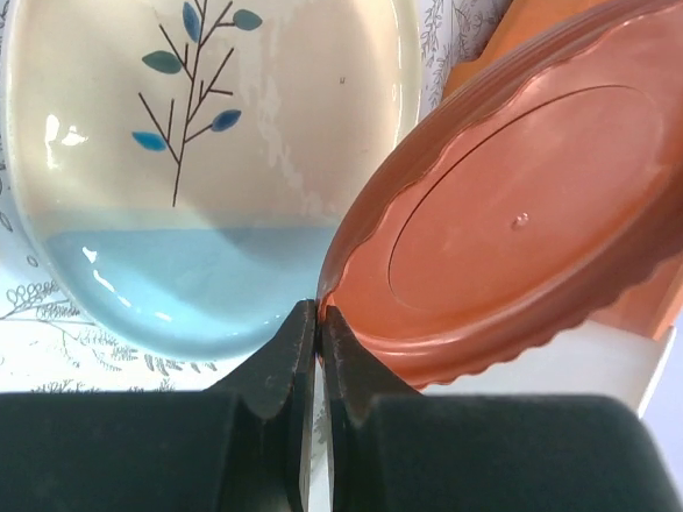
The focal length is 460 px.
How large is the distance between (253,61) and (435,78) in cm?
15.9

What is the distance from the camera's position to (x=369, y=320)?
0.552 ft

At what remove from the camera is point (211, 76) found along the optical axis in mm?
162

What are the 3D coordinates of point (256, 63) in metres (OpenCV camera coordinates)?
(-0.033, -0.075, 0.176)

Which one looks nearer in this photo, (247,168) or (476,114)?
(476,114)

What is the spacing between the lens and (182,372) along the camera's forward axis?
0.211m

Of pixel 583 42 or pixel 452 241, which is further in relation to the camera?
pixel 452 241

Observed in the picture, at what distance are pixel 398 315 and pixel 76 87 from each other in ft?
0.435

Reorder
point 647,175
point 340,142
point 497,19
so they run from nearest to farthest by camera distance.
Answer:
point 647,175 < point 340,142 < point 497,19

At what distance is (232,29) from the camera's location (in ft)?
0.534

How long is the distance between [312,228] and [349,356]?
147 millimetres

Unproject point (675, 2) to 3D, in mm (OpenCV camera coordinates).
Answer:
(76, -58, 107)

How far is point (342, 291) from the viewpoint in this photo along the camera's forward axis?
0.461ft

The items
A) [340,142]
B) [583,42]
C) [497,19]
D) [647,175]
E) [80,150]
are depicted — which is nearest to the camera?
[583,42]

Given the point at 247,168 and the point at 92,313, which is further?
the point at 247,168

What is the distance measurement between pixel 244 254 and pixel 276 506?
0.162 m

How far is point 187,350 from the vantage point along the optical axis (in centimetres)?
19.4

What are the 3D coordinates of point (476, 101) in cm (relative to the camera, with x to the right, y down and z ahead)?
(3.1, -3.6, 10.7)

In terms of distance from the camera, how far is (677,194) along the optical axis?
0.185m

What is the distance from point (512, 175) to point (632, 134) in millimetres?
48

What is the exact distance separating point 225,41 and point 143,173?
5.6cm

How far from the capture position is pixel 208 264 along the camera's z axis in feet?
0.646

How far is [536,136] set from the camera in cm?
13.3
